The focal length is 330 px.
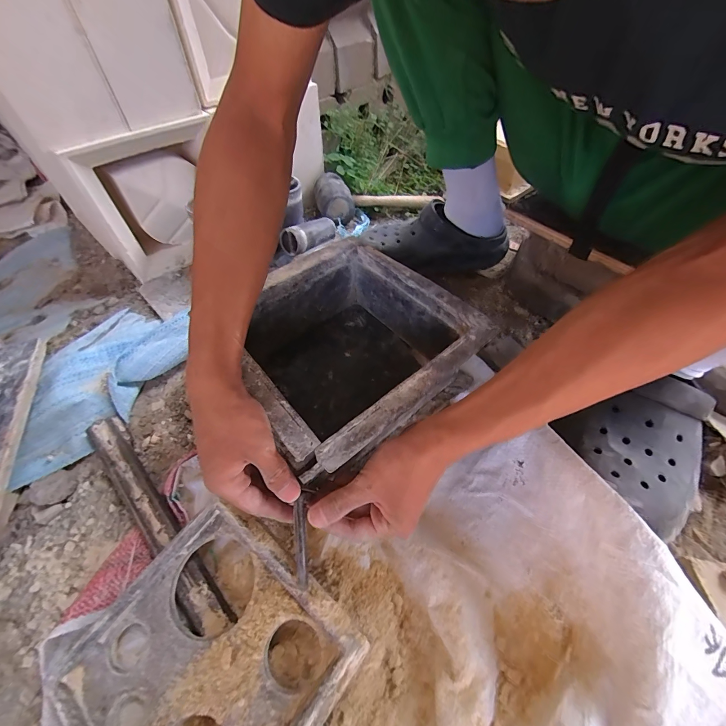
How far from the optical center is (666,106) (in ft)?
0.571

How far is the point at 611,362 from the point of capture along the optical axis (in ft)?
0.735

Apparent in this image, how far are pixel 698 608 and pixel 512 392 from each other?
0.198m

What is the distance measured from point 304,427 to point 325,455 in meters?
0.032

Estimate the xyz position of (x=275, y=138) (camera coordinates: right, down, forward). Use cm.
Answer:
(-7.6, -19.6, 28.3)

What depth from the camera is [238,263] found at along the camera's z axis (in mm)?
279

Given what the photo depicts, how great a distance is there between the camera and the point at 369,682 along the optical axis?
0.906 feet

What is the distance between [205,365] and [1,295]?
55.6 cm

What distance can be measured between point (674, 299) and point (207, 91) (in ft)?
2.058

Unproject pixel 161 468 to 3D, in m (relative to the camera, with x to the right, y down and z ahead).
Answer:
(-0.239, 0.125, 0.386)

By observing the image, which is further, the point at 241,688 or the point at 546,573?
the point at 546,573

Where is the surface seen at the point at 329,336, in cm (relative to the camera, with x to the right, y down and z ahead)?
(-5.1, -4.0, 49.3)

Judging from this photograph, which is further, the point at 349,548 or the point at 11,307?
the point at 11,307

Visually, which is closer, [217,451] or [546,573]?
[217,451]

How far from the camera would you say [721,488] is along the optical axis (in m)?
0.358

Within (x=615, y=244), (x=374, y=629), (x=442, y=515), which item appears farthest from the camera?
(x=615, y=244)

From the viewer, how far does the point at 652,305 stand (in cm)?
21.9

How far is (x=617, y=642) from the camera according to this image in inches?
9.76

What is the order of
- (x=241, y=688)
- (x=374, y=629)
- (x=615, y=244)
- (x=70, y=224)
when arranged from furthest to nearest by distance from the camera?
(x=70, y=224)
(x=615, y=244)
(x=374, y=629)
(x=241, y=688)

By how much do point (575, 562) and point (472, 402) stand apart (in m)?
0.176

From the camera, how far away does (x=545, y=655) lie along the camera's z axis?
0.272m

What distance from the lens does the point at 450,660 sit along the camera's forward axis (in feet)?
0.895

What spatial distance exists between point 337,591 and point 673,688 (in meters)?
0.247
